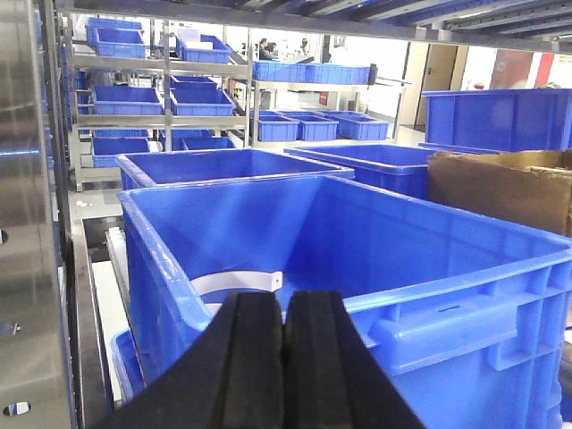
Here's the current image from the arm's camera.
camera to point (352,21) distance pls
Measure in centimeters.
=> approximately 112.8cm
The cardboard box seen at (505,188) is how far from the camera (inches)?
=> approximately 25.1in
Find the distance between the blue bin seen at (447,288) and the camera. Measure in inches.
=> approximately 11.0in
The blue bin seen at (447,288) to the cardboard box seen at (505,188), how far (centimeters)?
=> approximately 42.8cm
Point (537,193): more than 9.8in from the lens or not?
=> yes
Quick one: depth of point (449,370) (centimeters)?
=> approximately 30.2cm
